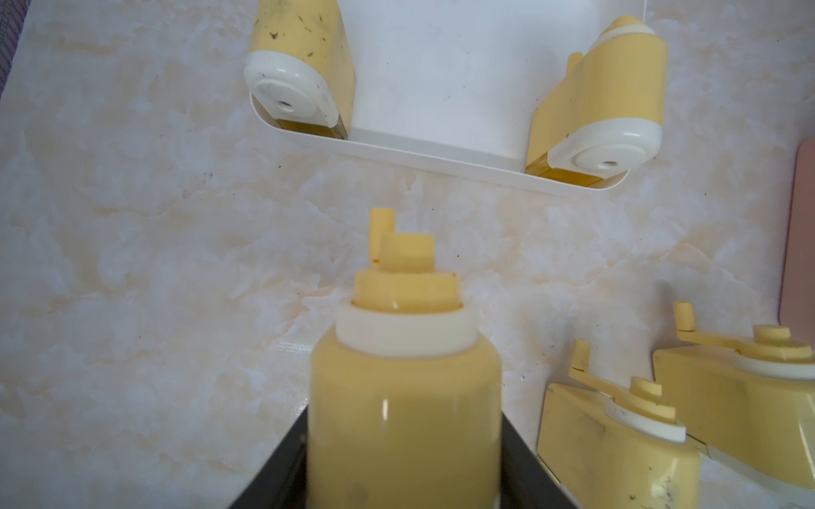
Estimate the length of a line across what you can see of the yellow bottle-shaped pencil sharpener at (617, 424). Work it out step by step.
Real size ≈ 8.6 cm
Edge pixels: (541, 424), (682, 424)
Apparent size = 682 - 541 = 141 px
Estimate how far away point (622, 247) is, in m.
0.23
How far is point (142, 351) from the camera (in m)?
0.22
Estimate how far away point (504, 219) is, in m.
0.23
